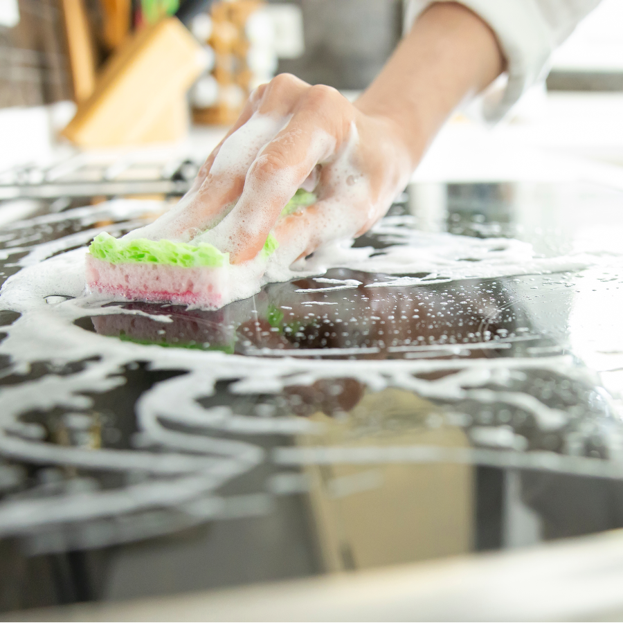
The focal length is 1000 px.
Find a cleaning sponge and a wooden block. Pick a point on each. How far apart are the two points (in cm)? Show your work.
Cleaning sponge: at (169, 266), depth ≈ 46.3 cm
Wooden block: at (142, 89), depth ≈ 123.9 cm
Difference in the image plane ≈ 29.2 cm
Depth difference = 123.9 - 46.3 = 77.6 cm
Total distance = sqrt(difference in the image plane^2 + depth difference^2) = sqrt(29.2^2 + 77.6^2) = 82.9 cm
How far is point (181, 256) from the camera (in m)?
0.462
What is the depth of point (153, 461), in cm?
33.2
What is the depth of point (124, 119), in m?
1.233
